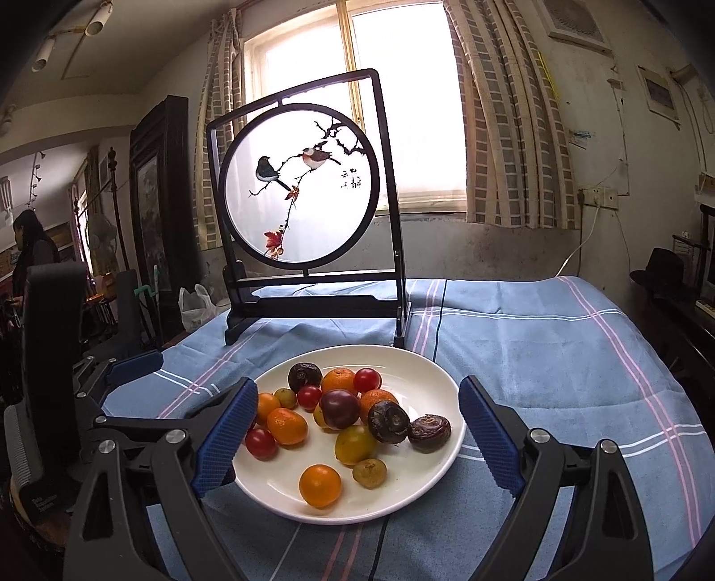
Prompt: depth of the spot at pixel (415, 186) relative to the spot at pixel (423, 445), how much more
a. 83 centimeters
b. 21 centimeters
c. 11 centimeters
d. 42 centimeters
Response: a

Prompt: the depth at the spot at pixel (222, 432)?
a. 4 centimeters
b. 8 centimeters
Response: b

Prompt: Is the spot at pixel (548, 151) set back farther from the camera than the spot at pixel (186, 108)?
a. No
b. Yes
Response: a

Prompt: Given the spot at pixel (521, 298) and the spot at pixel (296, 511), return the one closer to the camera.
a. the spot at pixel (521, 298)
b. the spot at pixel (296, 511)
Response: b

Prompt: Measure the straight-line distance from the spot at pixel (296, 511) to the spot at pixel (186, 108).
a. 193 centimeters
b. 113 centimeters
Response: a

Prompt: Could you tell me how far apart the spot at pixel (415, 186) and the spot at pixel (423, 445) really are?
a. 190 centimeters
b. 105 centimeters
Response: b

